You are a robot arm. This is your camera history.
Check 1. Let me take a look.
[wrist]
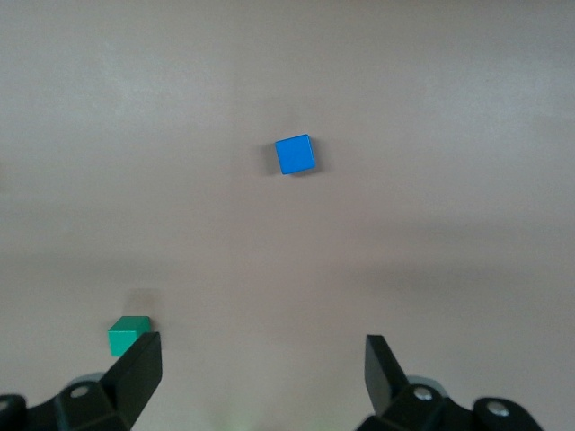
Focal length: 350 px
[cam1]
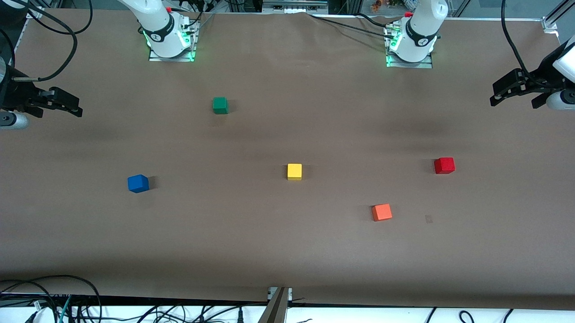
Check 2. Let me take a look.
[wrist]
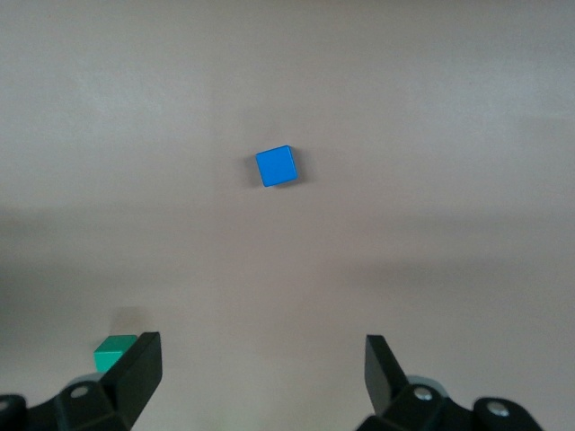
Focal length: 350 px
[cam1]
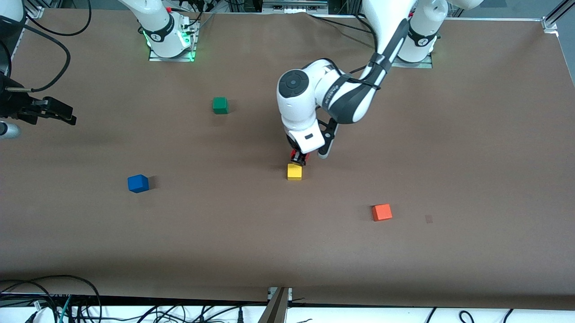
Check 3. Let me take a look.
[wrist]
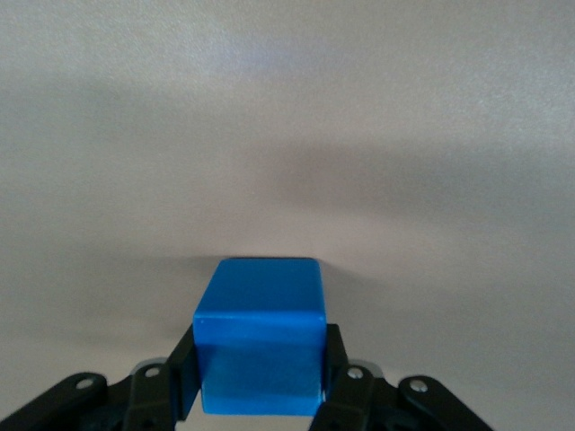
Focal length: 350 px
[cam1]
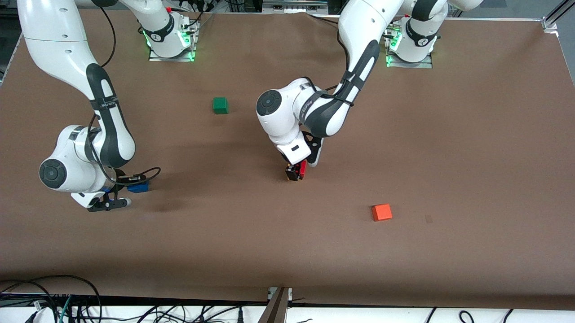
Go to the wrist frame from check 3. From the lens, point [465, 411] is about 10cm away.
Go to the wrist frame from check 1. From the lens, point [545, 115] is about 54cm away.
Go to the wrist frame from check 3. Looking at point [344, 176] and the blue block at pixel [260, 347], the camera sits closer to the blue block at pixel [260, 347].
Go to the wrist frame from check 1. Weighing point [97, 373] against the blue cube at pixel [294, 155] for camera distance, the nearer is the blue cube at pixel [294, 155].
